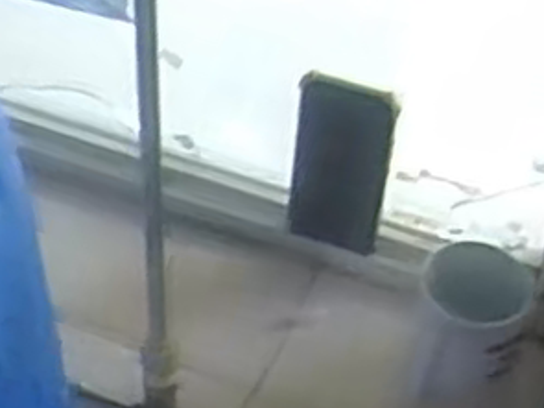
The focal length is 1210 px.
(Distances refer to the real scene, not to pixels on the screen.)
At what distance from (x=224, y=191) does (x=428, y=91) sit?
0.693 ft

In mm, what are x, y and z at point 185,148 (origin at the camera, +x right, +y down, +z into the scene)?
(-76, -48, 1057)

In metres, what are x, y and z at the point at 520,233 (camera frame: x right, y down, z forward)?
(0.191, 0.023, 0.955)

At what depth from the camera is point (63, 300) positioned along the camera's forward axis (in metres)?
0.991

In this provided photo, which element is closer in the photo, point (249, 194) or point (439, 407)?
point (439, 407)

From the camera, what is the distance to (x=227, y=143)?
3.419ft

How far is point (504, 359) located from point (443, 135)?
175 millimetres

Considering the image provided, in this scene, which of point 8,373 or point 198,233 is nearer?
point 8,373

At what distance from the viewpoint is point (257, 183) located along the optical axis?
103.8 centimetres

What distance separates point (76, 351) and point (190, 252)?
12.9cm

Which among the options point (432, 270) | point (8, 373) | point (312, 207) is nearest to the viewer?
point (8, 373)

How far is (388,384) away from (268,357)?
0.094 m

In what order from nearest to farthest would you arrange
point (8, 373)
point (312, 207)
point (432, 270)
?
point (8, 373) < point (432, 270) < point (312, 207)

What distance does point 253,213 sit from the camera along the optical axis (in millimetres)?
1048

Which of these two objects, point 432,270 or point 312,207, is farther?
point 312,207

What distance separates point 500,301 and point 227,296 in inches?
8.60

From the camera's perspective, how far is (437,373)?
89.2 cm

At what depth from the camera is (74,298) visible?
0.995 meters

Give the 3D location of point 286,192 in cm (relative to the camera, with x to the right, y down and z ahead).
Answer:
(1.2, -0.9, 102.0)

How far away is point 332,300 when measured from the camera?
971 millimetres

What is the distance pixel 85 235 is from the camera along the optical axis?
3.293 ft

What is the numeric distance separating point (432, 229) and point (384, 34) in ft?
0.533

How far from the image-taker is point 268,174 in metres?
1.033
